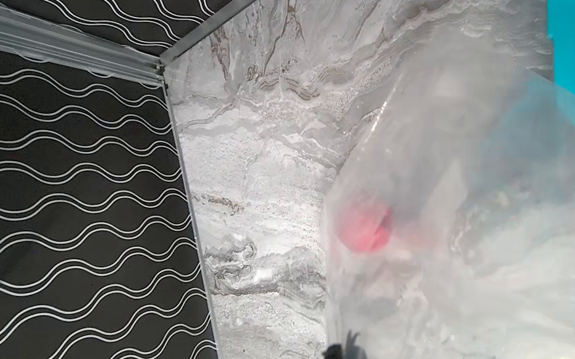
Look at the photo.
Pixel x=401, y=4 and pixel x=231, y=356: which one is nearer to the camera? pixel x=401, y=4
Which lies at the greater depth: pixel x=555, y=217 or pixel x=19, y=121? pixel x=19, y=121
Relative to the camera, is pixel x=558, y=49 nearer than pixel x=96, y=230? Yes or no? Yes
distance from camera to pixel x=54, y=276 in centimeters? 45.5
